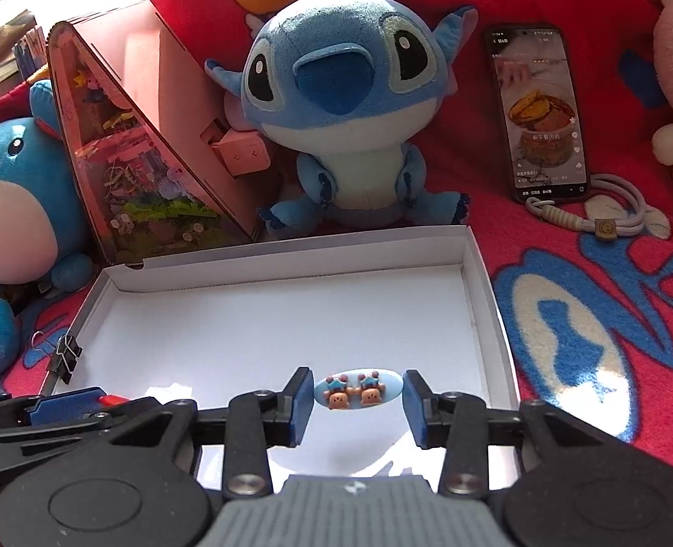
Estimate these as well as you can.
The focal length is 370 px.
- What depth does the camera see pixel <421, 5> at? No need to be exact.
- ~25 centimetres.
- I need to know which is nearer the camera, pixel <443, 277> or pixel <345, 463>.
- Pixel <345, 463>.
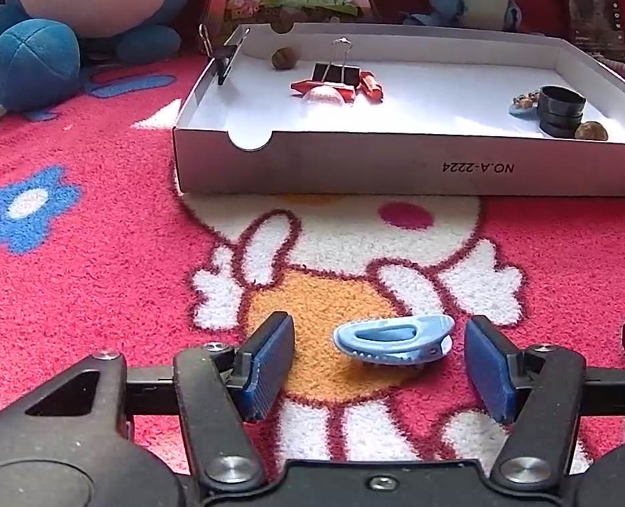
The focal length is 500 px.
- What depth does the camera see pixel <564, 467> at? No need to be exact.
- ~6 centimetres.
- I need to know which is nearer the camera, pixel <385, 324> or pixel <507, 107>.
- Pixel <385, 324>.
